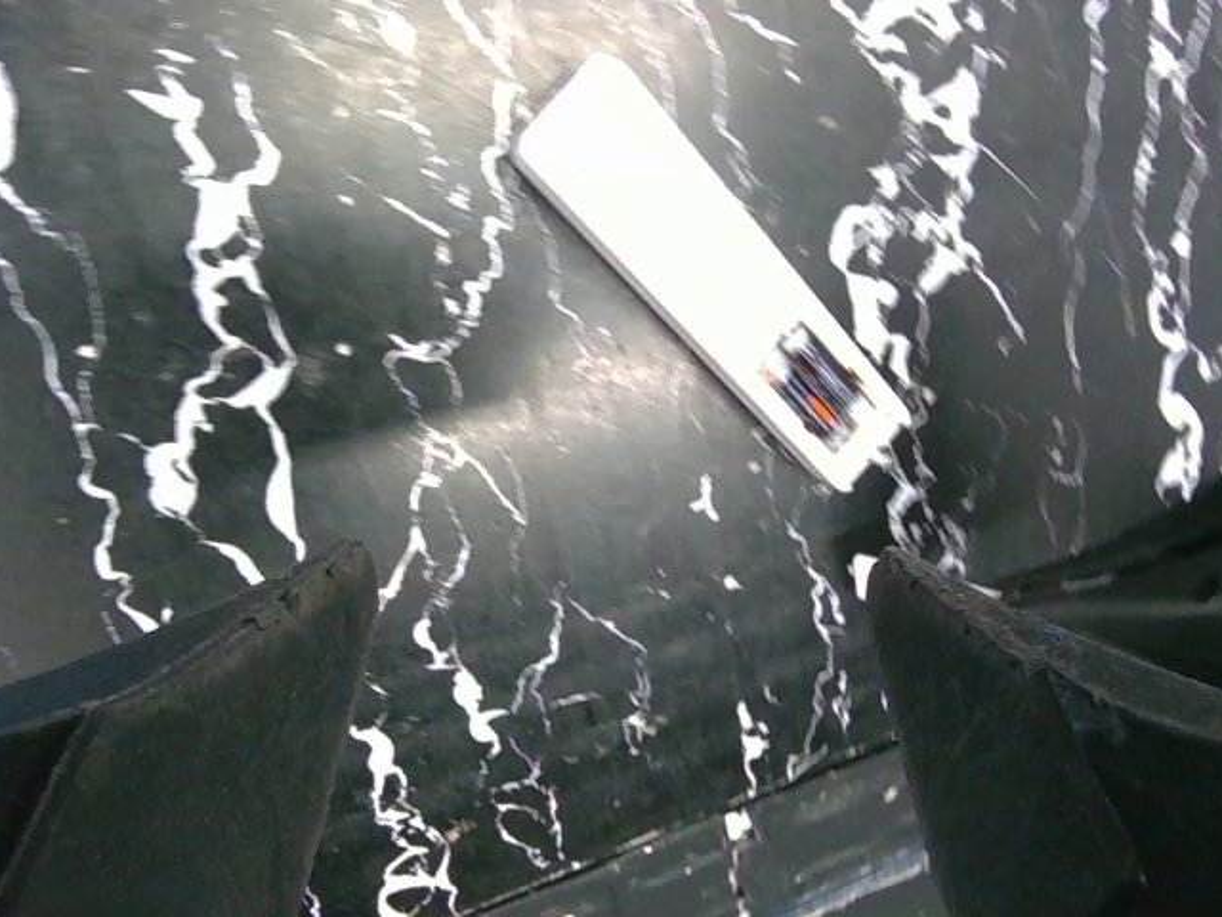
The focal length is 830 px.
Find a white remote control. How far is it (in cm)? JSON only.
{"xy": [604, 153], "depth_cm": 21.2}
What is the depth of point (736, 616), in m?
0.298
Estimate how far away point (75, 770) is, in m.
0.070
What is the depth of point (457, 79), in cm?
21.4
